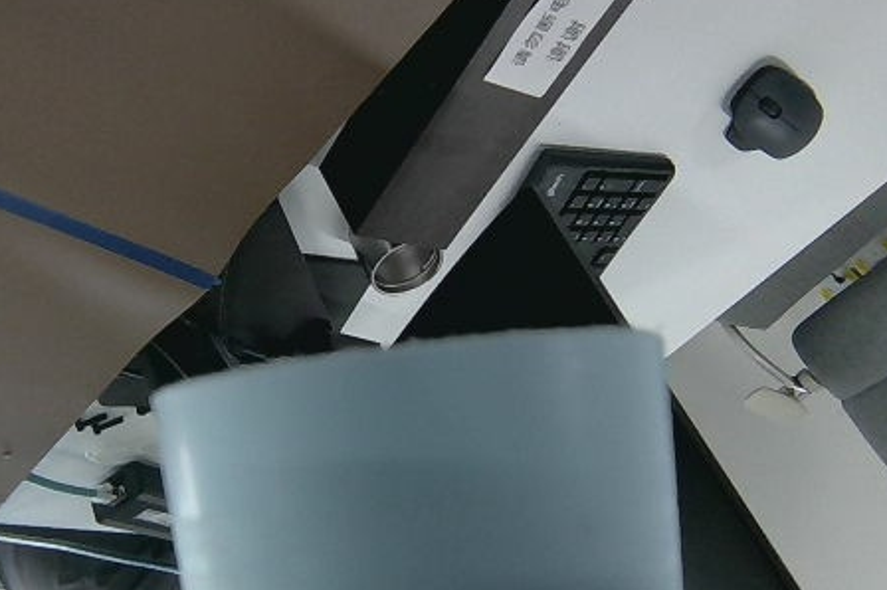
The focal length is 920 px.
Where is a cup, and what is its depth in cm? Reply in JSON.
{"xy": [430, 531], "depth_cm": 9.8}
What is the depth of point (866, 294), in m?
1.830
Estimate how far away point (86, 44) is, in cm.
36.9
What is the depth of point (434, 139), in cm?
53.9
